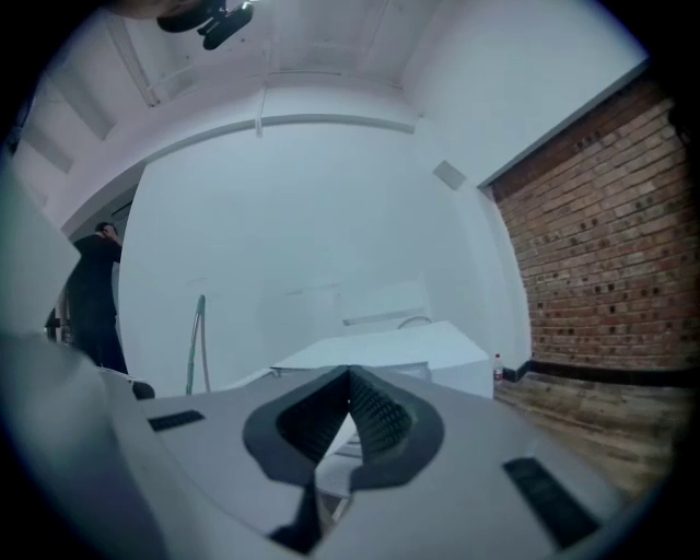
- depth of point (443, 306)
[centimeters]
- 87.4 centimeters or so.
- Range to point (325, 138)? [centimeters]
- Depth: 91.8 centimeters.
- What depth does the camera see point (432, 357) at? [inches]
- Roughly 10.0 inches.
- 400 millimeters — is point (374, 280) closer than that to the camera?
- No
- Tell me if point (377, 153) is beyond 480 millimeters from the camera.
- Yes
